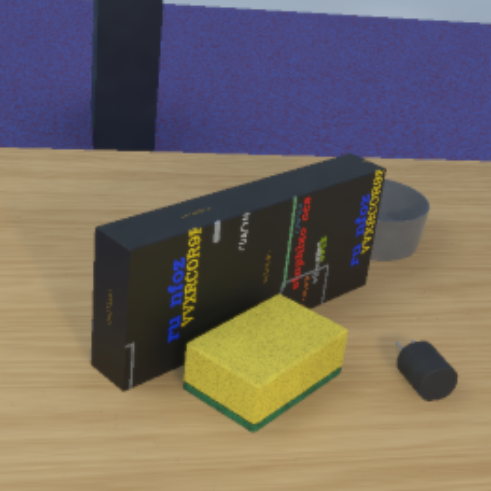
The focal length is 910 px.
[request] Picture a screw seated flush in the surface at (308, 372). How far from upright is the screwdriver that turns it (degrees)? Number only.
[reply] 90
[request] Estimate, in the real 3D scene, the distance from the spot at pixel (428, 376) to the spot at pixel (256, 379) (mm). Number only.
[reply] 123
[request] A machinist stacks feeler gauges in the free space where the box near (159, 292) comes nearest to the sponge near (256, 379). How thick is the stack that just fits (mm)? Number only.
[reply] 9
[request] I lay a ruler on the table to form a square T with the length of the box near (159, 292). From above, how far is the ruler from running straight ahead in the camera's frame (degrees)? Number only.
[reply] 43
